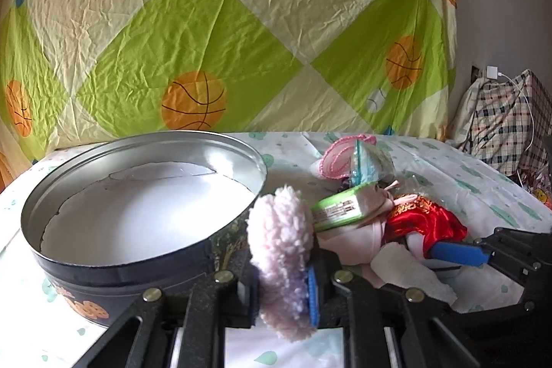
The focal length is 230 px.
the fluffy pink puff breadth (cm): 2
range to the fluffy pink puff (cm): 9
